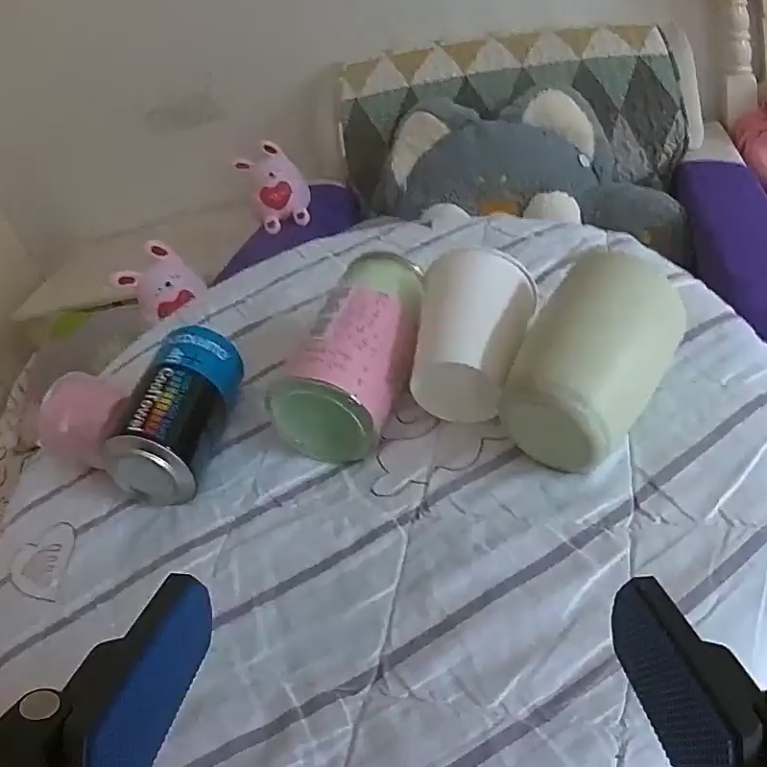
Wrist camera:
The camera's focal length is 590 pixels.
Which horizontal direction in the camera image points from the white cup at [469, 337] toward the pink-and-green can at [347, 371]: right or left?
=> left
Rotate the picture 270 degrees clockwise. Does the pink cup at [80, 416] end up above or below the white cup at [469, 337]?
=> below
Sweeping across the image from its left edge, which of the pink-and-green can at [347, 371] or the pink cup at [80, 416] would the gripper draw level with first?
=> the pink cup
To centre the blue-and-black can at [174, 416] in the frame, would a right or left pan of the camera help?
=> left
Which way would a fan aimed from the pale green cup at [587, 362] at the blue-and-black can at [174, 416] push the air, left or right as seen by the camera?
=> left
